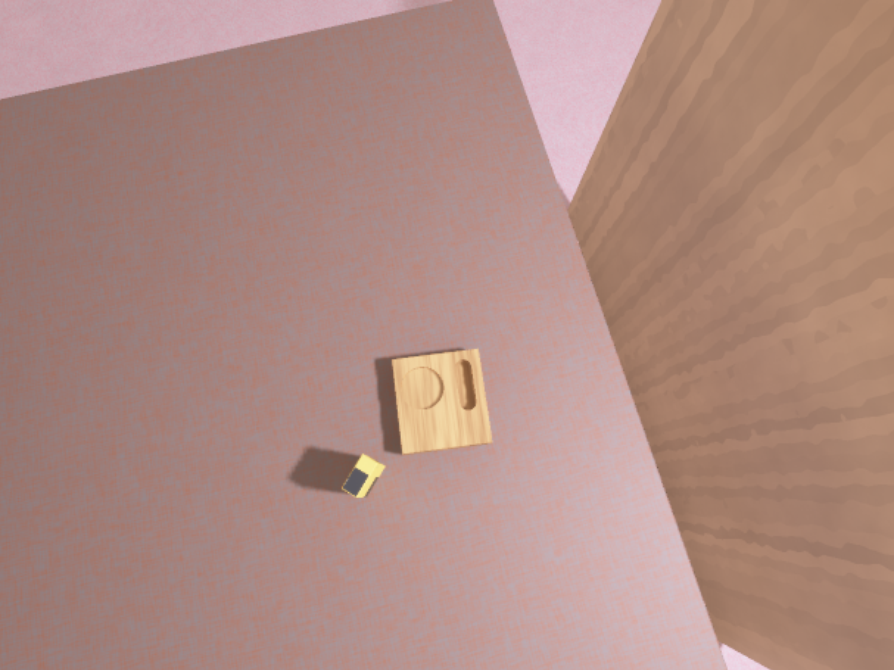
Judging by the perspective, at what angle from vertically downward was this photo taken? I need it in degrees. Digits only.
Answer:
16
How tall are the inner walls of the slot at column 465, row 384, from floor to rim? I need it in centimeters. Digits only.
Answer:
1.3
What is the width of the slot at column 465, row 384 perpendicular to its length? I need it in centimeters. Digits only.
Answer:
1.8
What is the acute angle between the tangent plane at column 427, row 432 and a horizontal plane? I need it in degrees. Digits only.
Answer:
0
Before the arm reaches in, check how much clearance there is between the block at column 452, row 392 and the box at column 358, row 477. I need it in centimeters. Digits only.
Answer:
2.3
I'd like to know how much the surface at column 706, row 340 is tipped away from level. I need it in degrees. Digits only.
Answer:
90
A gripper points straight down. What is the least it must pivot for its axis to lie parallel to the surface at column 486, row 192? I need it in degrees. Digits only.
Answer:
90
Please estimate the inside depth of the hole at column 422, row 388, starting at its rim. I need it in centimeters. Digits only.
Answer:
0.6
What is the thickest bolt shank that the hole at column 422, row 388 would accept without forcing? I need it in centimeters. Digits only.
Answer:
4.8
